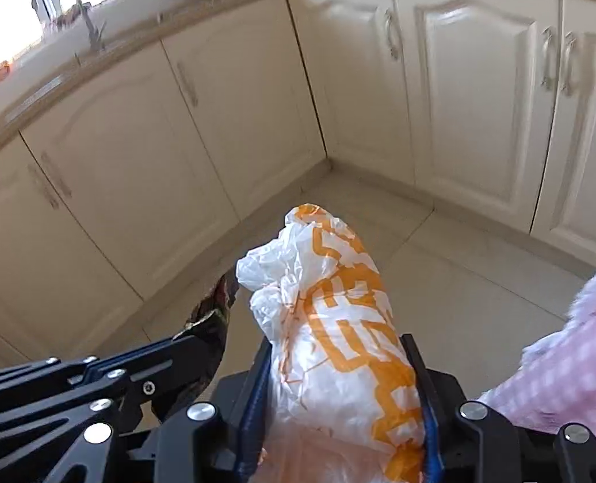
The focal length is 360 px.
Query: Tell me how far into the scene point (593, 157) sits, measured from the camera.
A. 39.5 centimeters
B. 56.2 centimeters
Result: B
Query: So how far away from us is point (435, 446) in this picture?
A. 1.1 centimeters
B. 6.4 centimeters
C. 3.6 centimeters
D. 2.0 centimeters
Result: B
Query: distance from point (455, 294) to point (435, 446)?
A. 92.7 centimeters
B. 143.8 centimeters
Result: A
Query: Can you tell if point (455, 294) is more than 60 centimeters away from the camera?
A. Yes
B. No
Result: A
